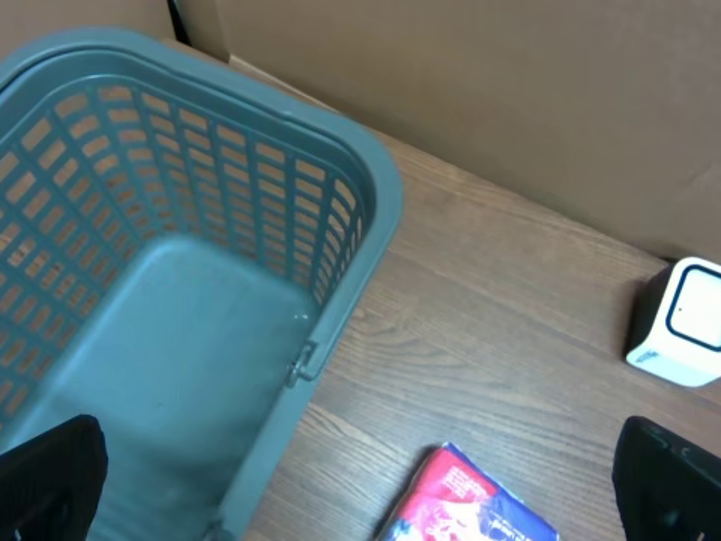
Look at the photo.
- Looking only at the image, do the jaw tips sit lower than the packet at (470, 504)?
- no
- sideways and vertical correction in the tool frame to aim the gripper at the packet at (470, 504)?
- right: 11.1 cm, down: 32.1 cm
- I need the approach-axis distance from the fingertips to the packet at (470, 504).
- 24.0 cm
